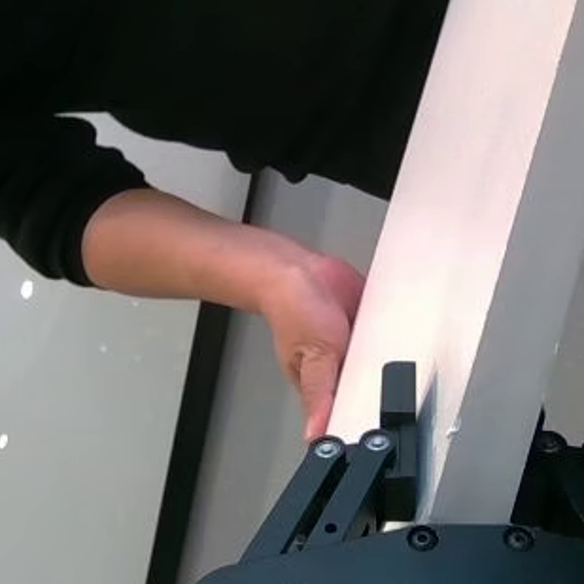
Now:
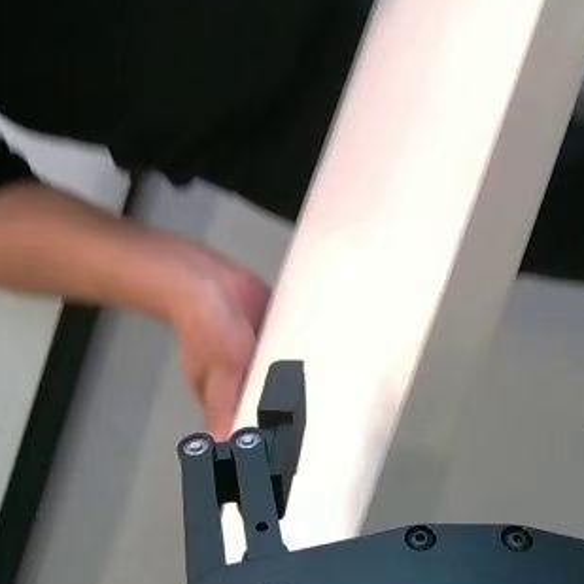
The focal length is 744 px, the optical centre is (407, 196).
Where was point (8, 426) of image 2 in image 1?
[171, 372]
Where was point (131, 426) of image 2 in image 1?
[276, 369]
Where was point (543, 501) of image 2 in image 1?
out of view
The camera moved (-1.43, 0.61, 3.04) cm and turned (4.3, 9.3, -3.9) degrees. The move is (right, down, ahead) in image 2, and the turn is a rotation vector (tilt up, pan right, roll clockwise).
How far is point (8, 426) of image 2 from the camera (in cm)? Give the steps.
Match in image 1: (171, 372)
Lens distortion: small
Corrected for the turn = (171, 372) rotated by (-4.3, -9.3, 3.9) degrees = (8, 425)
Disparity in y = 425 - 426 = -1 px, too small to triangulate
Estimated depth ≈ 112.6 cm
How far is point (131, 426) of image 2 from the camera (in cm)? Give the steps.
Match in image 1: (276, 369)
Lens distortion: small
Corrected for the turn = (276, 369) rotated by (-4.3, -9.3, 3.9) degrees = (128, 424)
Disparity in x = 128 - 131 = -3 px, too small to triangulate
Estimated depth ≈ 116.8 cm
